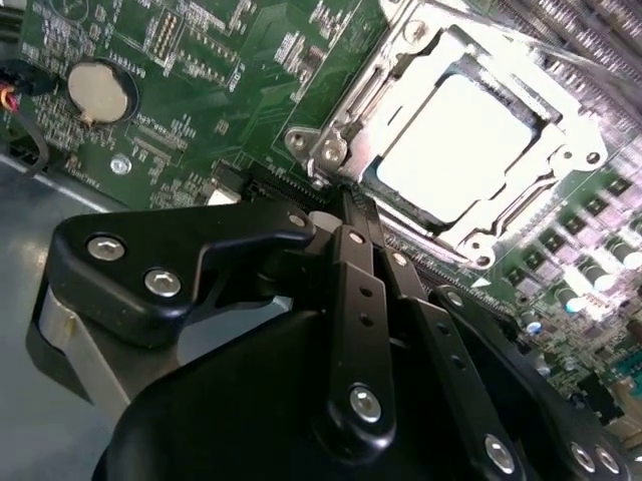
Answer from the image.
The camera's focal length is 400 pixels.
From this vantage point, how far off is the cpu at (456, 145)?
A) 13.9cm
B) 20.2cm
A
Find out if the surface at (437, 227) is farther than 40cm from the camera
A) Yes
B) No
B
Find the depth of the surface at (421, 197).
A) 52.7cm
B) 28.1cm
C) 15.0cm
C
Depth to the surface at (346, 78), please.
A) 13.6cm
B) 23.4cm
A
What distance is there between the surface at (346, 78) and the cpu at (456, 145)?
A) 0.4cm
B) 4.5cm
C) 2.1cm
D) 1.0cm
B
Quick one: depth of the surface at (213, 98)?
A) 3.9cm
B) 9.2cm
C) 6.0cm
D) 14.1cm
D
